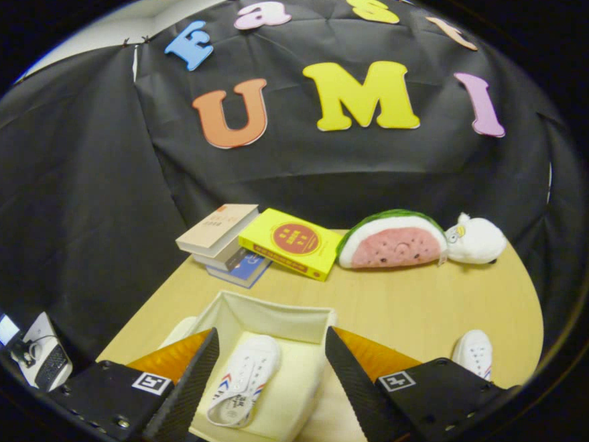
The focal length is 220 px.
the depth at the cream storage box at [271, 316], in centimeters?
Its depth is about 31.7 centimeters.
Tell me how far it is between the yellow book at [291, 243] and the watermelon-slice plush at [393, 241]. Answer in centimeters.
~25.6 centimeters
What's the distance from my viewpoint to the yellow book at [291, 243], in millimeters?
The depth is 560 millimeters.
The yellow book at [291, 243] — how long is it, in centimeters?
25.4 centimeters or so.
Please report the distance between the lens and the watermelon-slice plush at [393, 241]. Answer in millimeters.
I'd say 458 millimeters.
